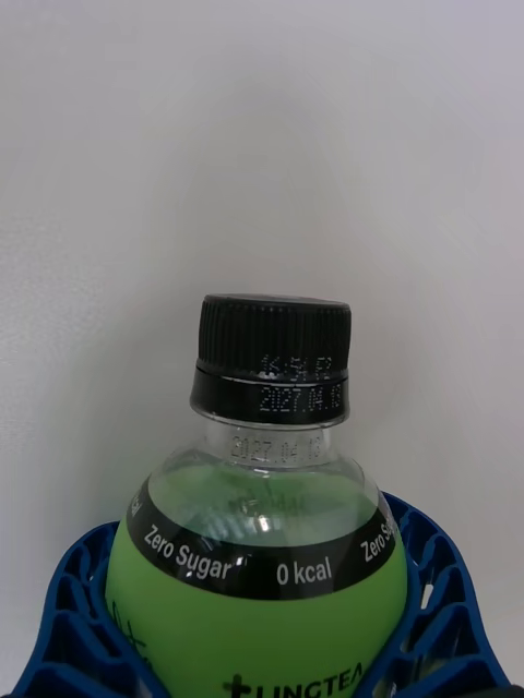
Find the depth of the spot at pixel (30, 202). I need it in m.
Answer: Approximately 0.102 metres
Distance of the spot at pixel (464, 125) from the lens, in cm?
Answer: Approximately 13.1 centimetres
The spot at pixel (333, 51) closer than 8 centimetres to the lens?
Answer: No
